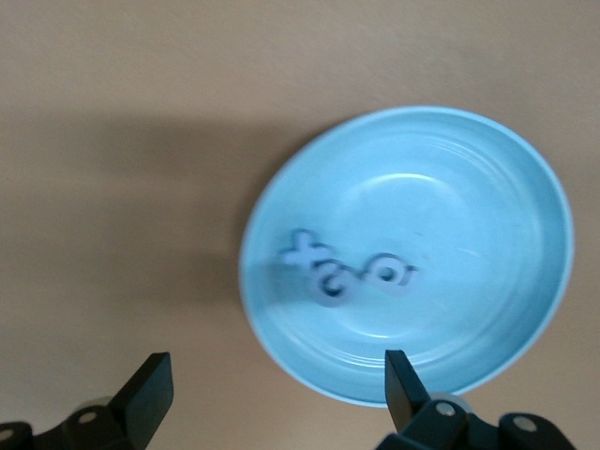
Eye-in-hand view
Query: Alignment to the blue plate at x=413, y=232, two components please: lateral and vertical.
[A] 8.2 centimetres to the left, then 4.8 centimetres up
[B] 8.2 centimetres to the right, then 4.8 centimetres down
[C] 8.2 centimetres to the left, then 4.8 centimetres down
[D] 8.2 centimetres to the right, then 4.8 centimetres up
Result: [D] 8.2 centimetres to the right, then 4.8 centimetres up
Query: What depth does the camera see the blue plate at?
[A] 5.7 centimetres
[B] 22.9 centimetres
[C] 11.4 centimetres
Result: [B] 22.9 centimetres
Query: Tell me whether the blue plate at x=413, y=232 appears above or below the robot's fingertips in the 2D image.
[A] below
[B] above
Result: [B] above
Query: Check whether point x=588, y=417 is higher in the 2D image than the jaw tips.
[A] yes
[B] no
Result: [B] no
